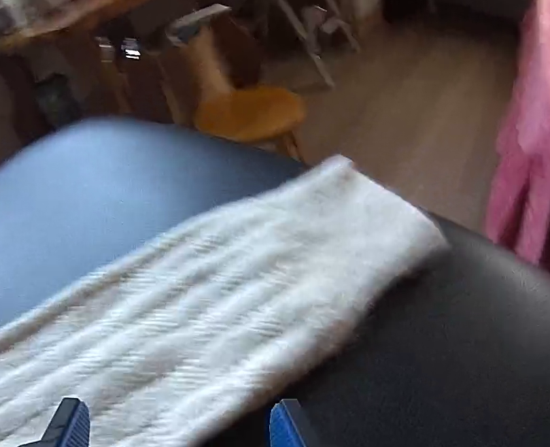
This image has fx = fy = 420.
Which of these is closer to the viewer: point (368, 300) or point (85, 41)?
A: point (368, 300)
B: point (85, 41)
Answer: A
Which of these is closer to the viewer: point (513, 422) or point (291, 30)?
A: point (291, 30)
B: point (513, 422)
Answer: B
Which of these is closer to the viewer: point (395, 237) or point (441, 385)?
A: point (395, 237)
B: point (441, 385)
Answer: B
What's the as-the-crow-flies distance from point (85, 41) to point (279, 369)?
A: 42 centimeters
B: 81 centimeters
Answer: B
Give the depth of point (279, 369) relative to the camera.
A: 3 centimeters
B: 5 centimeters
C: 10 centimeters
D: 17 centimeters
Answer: D
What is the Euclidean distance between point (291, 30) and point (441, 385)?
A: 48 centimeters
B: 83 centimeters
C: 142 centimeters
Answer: C
